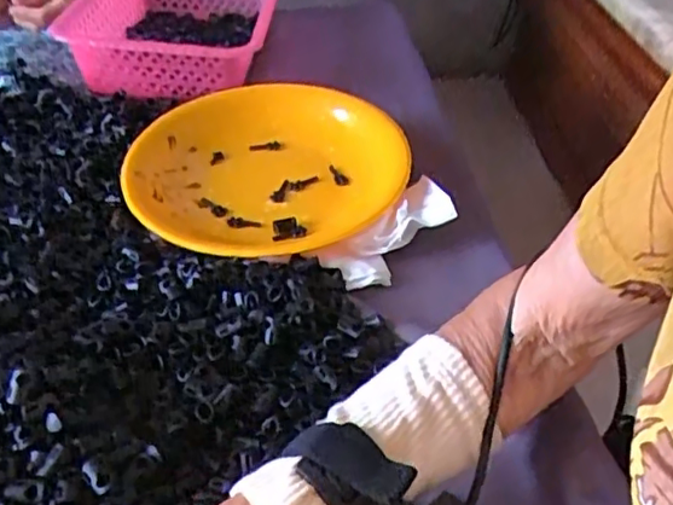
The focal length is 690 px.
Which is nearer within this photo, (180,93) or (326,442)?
(326,442)

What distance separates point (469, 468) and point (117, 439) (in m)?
0.196

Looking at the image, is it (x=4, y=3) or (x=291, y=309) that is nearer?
(x=291, y=309)

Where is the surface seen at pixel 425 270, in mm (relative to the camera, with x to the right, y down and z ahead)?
(74, 14, 566)

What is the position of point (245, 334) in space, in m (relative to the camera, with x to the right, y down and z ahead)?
(-0.060, 0.054, 0.462)

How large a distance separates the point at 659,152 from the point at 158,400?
30.8 cm

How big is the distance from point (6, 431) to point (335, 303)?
0.730 feet

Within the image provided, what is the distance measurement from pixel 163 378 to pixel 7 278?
148mm

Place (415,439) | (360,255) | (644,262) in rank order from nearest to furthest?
(644,262) → (415,439) → (360,255)

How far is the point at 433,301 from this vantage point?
54.1cm

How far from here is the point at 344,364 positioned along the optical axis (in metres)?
0.460

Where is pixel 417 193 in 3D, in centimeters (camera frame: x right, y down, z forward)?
(7.0, -5.1, 59.6)

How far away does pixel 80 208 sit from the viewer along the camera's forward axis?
584 millimetres

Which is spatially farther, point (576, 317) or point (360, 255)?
point (360, 255)

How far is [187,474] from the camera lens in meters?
0.397

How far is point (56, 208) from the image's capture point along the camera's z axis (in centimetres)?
57.6

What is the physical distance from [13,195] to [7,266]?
0.155m

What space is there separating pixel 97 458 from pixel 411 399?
17.6cm

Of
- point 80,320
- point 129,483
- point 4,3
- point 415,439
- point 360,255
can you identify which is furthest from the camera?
point 4,3

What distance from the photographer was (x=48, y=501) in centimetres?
36.1

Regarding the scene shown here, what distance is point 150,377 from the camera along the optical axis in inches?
17.05

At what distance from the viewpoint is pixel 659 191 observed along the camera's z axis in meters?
0.270

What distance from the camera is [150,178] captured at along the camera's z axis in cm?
60.9
